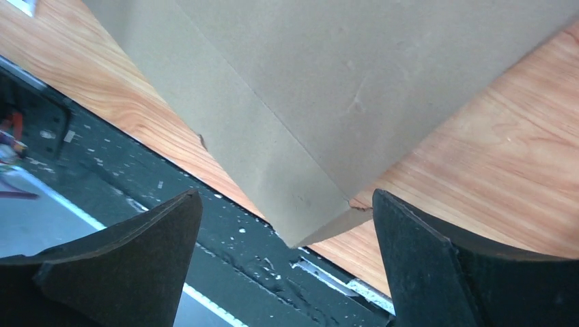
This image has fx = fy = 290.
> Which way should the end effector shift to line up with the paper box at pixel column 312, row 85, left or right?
Right.
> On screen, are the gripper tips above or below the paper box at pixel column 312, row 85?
Below.
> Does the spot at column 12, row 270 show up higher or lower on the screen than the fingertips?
Lower.
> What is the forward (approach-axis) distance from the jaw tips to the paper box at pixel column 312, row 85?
Around 6.5 centimetres.
